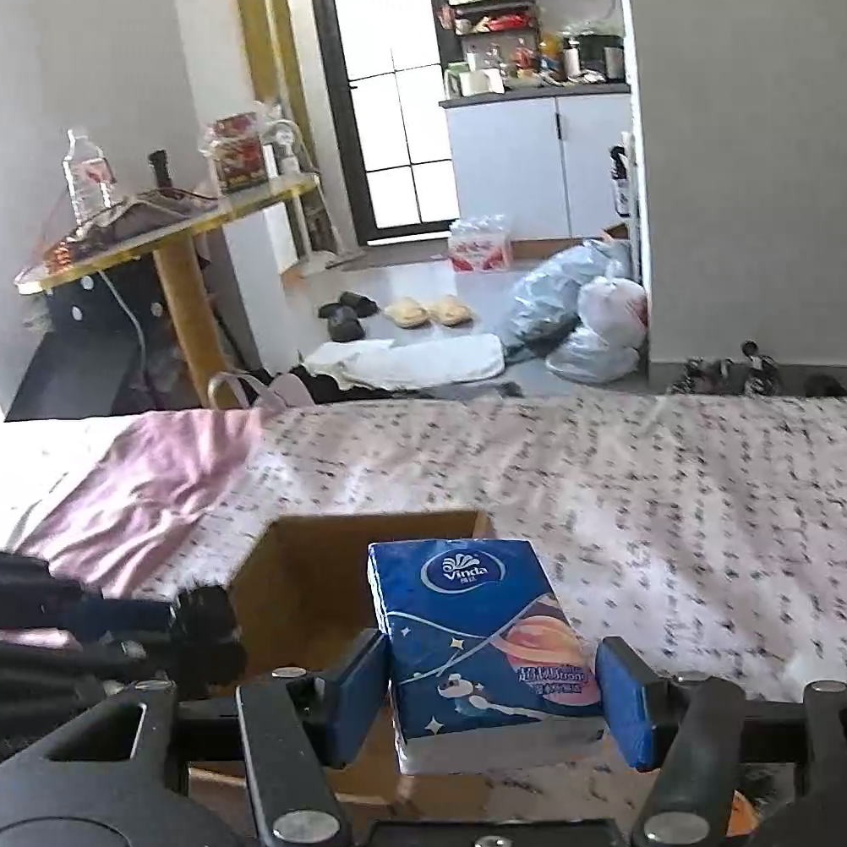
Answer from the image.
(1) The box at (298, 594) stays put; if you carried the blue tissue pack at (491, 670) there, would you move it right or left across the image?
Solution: left
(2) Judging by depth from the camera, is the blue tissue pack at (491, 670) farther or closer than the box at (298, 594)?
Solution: closer
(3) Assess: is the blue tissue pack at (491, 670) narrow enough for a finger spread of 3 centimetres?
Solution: nope
